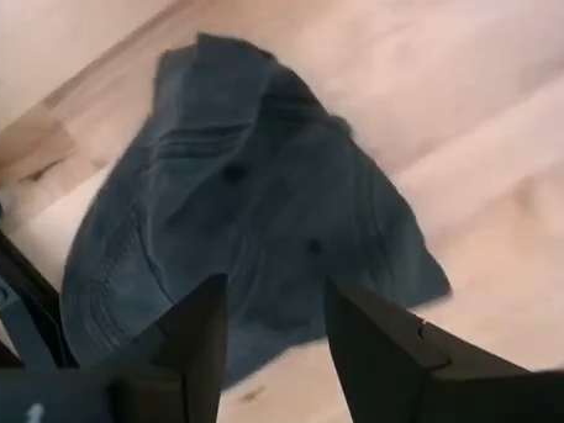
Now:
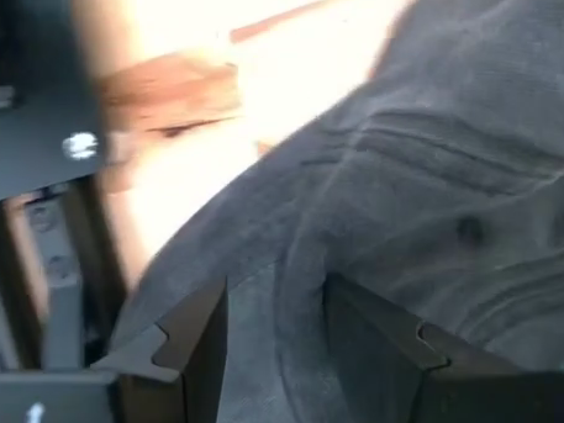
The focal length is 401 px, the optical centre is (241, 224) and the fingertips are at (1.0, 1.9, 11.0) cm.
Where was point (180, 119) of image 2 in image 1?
[38, 165]
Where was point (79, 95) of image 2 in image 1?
out of view
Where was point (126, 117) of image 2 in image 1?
out of view
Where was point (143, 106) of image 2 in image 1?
[8, 166]
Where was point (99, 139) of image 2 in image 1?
out of view
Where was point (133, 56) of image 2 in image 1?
out of view
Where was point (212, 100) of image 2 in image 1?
[55, 146]
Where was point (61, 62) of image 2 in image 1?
out of view
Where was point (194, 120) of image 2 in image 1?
[48, 163]
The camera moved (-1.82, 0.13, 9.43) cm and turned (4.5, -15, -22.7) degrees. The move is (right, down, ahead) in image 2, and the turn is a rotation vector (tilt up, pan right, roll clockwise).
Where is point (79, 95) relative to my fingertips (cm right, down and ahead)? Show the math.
Match in image 1: out of view, so can't triangulate
Estimated depth ≈ 13.6 cm
Right of the camera = (x − centre x) × depth / focal length = (79 − 241) × 13.6 / 401 = -5.5 cm
Down from the camera = (y − centre y) × depth / focal length = (95 − 224) × 13.6 / 401 = -4.4 cm
Offset = (right, down, depth) − fingertips = (-5.5, -4.4, 13.6) − (1.0, 1.9, 11.0) = (-6.5, -6.3, 2.6) cm
Between the fingers? no
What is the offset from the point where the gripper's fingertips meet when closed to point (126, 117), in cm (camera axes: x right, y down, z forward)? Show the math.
Match in image 1: out of view, so can't triangulate
Estimated depth ≈ 14.7 cm
Right of the camera = (x − centre x) × depth / focal length = (126 − 241) × 14.7 / 401 = -4.2 cm
Down from the camera = (y − centre y) × depth / focal length = (117 − 224) × 14.7 / 401 = -3.9 cm
Offset = (right, down, depth) − fingertips = (-4.2, -3.9, 14.7) − (1.0, 1.9, 11.0) = (-5.2, -5.8, 3.7) cm
Between the fingers? no
